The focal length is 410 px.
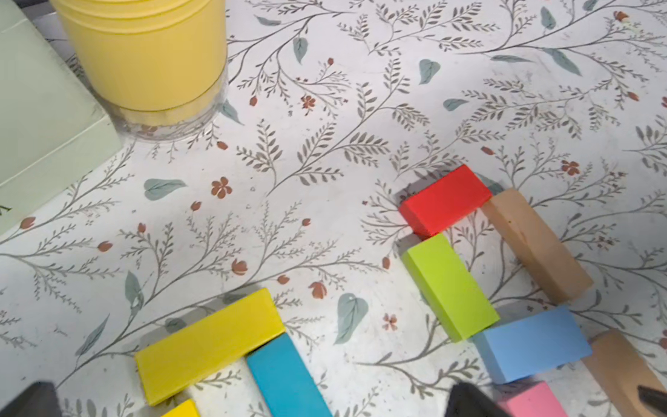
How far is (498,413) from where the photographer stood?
0.302 feet

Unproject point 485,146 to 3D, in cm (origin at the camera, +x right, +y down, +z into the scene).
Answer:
(12.0, -5.0, 36.5)

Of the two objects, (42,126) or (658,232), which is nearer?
(42,126)

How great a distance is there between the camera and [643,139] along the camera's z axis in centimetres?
39.8

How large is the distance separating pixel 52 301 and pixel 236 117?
18.9 centimetres

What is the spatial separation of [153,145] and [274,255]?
12.9 cm

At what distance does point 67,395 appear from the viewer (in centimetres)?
22.8

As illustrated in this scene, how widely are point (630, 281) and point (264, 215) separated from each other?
0.850 feet

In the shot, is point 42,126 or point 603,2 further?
point 603,2

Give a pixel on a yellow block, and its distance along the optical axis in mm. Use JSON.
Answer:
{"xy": [206, 342], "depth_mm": 245}

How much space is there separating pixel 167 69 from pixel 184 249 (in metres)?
0.118

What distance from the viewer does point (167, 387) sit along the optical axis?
0.231m

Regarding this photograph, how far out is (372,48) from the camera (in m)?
0.391

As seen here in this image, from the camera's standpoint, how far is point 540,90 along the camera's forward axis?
402 millimetres

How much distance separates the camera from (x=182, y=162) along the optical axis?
0.305m

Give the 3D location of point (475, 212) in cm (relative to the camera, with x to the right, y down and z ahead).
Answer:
(10.2, 0.1, 33.7)

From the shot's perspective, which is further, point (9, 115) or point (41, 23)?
point (41, 23)

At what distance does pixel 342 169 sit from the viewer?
330mm
